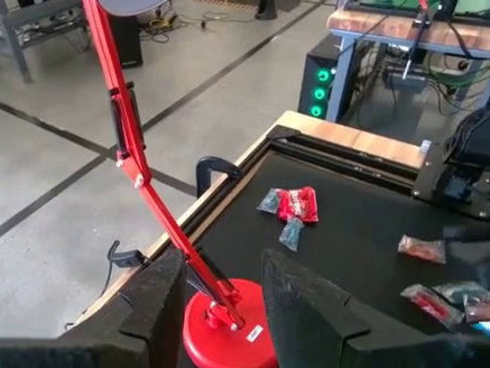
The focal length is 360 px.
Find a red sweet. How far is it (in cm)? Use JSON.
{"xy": [297, 200], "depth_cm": 68.5}
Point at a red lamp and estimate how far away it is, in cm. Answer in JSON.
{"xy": [225, 332], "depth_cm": 48.9}
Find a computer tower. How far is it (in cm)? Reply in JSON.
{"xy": [126, 26], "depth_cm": 318.8}
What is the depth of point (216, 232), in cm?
65.9
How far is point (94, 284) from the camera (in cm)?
163.3
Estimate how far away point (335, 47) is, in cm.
215.7
